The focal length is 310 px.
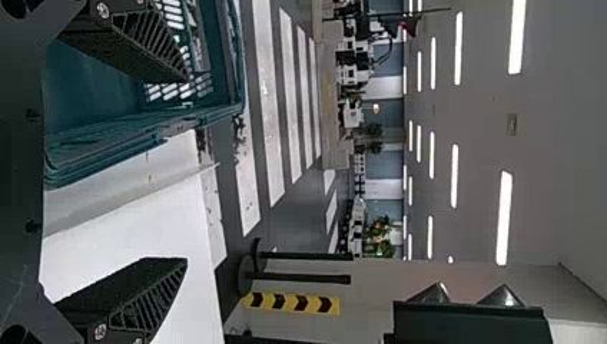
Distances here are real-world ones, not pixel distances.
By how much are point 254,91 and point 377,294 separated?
6.793 ft

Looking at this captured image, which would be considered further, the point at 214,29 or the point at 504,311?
the point at 504,311

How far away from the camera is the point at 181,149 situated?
564 mm

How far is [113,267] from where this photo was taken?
15.64 inches

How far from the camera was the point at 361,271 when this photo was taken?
2.862 metres

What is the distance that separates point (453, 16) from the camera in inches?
233.27

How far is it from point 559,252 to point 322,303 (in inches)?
85.29

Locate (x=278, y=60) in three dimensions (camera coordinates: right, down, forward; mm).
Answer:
(-296, -1288, 3642)

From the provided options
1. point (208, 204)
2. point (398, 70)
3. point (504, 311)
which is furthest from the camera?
point (398, 70)

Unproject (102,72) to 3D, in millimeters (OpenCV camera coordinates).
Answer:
(-253, -124, 387)

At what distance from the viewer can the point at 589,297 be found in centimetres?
225.5

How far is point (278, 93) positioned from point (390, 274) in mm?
2277

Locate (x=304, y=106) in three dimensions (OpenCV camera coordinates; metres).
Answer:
(0.009, -1.021, 4.976)

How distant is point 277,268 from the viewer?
10.111 feet

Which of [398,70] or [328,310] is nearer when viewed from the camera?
[328,310]

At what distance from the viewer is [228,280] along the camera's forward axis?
7.580 feet

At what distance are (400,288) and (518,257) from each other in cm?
185.2

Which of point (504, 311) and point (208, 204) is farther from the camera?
point (208, 204)

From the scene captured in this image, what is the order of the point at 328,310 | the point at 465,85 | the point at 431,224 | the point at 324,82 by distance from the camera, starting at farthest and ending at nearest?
the point at 431,224 → the point at 324,82 → the point at 465,85 → the point at 328,310

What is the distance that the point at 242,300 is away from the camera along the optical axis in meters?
2.538

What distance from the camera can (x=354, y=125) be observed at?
357.80 inches

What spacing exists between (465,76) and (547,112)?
2.658 meters

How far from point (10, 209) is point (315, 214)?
5666 millimetres
